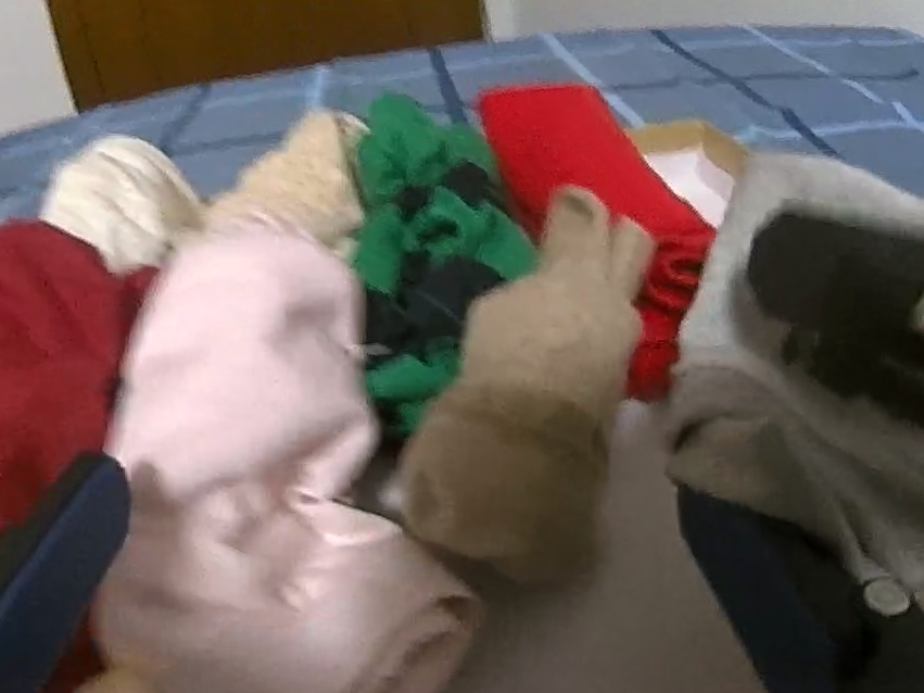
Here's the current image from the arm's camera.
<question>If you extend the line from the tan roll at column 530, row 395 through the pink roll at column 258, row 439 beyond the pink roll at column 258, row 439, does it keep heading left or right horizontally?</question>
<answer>left</answer>
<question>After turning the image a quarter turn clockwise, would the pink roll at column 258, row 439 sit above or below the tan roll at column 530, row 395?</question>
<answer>above</answer>
